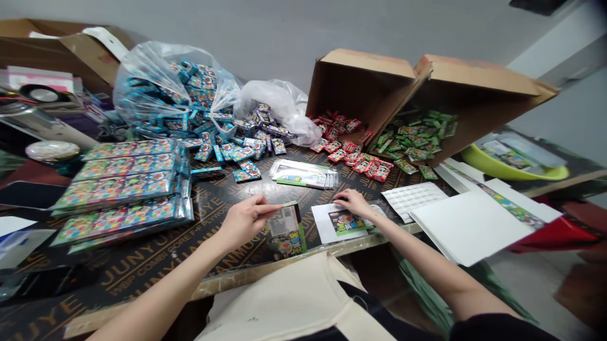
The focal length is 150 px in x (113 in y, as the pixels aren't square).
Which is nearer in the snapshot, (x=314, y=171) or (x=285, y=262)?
(x=285, y=262)

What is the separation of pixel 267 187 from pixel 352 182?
0.313m

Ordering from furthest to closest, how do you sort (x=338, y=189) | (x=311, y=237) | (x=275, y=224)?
(x=338, y=189)
(x=311, y=237)
(x=275, y=224)

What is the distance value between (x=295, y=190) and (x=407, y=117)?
67.5 centimetres

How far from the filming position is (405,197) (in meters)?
0.533

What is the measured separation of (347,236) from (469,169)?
0.696m

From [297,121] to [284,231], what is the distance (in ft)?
1.742

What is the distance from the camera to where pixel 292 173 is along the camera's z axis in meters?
0.543

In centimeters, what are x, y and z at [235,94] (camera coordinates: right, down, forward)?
(-25.9, -36.2, 54.3)

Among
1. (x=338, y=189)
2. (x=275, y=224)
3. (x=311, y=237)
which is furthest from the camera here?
(x=338, y=189)

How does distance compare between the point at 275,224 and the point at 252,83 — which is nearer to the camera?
the point at 275,224

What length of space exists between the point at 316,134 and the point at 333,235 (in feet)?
1.588

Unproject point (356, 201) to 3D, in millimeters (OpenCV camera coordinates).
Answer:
(137, 120, 415)

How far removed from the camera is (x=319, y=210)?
1.526 feet

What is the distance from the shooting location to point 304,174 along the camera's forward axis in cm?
55.0

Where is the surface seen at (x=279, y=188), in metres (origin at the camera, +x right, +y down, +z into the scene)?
(-0.095, 0.086, 0.509)

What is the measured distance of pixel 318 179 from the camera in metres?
0.540

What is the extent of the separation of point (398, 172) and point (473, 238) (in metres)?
0.334

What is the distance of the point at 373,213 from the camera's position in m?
0.382

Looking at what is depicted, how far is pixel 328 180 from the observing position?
547 mm

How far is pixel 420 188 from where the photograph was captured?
0.573 m

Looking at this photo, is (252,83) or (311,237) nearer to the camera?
(311,237)

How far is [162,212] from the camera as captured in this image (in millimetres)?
343
